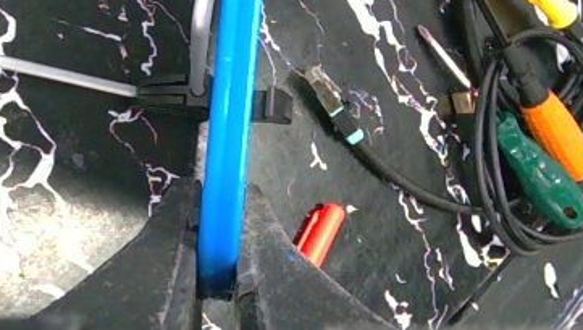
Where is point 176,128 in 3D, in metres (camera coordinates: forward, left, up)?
(0.311, 0.052, 0.017)

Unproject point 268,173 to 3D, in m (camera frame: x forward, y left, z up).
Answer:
(0.336, 0.012, -0.004)

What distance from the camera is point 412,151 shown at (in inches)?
15.72

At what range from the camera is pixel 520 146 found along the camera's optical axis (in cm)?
42.4

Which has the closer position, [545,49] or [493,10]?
[493,10]

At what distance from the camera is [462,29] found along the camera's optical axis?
41.7 cm

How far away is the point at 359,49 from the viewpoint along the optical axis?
1.226 ft

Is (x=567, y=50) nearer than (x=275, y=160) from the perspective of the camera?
No

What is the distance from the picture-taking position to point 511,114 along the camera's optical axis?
42.7cm

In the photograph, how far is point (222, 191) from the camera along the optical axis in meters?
0.117

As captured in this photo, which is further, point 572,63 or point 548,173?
point 572,63

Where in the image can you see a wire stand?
[41,70]

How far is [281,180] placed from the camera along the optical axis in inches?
13.29

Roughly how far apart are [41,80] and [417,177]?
0.218 m

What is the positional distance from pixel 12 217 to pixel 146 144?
6.5 centimetres

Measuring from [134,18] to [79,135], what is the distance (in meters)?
0.056

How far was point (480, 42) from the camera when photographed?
42.2cm

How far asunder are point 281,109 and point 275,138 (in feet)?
0.081
